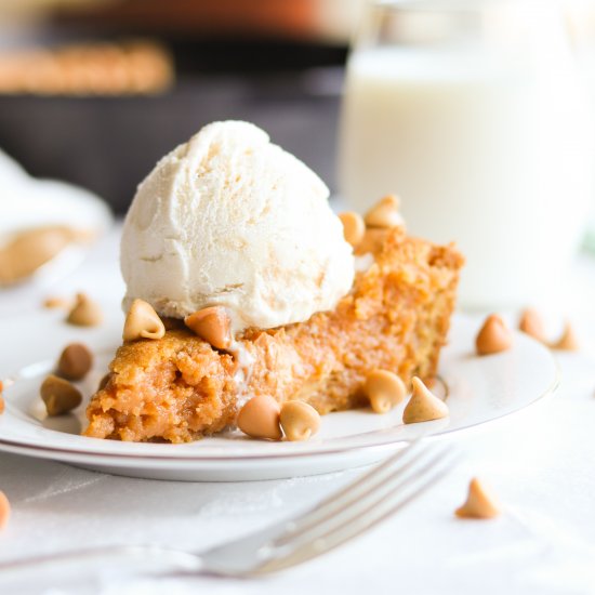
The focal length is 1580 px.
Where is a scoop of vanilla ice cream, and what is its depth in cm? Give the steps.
Location: (234, 232)
Endpoints: (130, 208), (353, 262)
Span in the image = √((353 - 130)² + (262 - 208)²) = 229 px
Actual span ≈ 5.8 cm
Distance = focal length × actual span / span in the image = 1580 × 5.8 / 229 = 40.0 cm
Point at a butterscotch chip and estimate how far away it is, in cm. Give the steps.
Location: (211, 326)
Endpoints: (190, 314), (230, 340)
Span in the image = √((230 - 190)² + (340 - 314)²) = 48 px
Actual span ≈ 1.2 cm
Distance = focal length × actual span / span in the image = 1580 × 1.2 / 48 = 39.5 cm
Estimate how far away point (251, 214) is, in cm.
39.9
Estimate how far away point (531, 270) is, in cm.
53.3
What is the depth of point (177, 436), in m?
0.378
